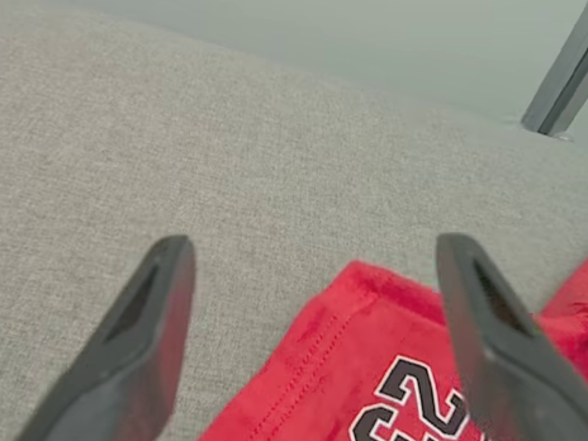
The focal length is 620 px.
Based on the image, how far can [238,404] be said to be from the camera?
0.679 ft

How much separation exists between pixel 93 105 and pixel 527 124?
59.3 centimetres

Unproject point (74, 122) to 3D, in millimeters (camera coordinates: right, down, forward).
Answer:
(-107, -48, 308)

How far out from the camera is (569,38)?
0.687m

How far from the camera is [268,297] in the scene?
24.9 cm

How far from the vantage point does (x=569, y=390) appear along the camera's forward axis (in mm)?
72

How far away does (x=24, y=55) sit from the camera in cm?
35.3

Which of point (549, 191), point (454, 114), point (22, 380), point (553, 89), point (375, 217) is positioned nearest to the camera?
point (22, 380)

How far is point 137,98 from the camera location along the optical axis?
1.118 feet

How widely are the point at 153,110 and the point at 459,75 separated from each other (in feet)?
1.593

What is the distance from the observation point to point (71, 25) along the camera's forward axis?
1.317 feet

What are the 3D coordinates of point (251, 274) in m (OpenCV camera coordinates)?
(-0.017, 0.022, 0.256)

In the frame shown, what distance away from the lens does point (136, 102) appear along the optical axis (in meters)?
0.338

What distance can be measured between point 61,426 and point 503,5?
27.46 inches

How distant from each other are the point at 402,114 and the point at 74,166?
0.220m

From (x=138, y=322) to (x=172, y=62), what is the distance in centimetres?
33.2

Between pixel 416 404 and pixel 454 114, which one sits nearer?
pixel 416 404

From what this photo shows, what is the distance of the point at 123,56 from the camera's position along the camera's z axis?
1.251ft

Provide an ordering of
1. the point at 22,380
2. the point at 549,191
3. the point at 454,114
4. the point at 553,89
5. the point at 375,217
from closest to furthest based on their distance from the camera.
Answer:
1. the point at 22,380
2. the point at 375,217
3. the point at 549,191
4. the point at 454,114
5. the point at 553,89

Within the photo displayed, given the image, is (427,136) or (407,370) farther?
(427,136)

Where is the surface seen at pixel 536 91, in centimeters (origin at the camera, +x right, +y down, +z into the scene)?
(29.3, -15.6, 73.0)

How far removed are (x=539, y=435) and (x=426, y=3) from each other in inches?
26.31

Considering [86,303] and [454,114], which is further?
[454,114]
